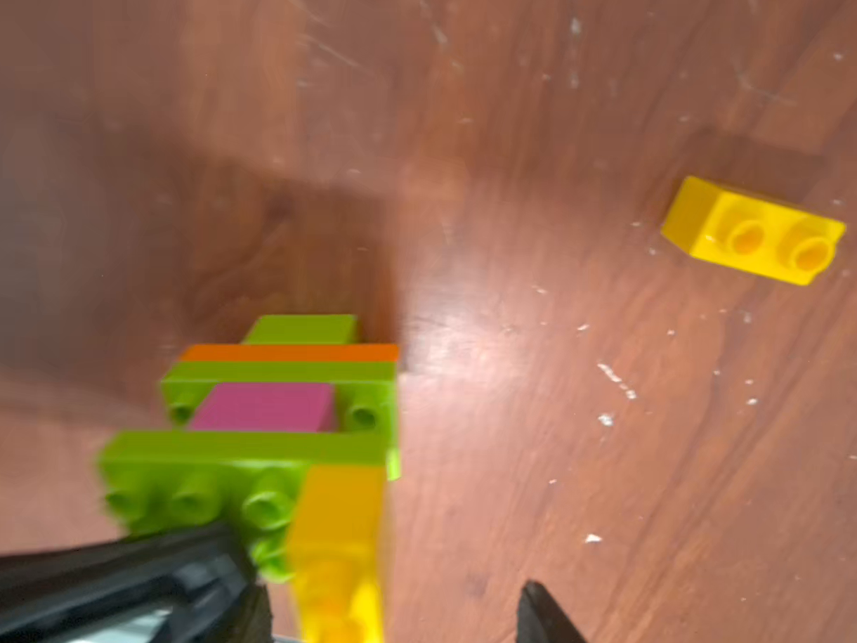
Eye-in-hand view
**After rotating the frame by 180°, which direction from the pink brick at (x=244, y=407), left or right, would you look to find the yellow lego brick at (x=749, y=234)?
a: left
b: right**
a

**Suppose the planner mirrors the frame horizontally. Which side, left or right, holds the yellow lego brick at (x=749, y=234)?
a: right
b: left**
b

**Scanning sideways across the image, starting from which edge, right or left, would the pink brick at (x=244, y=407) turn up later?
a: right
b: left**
a

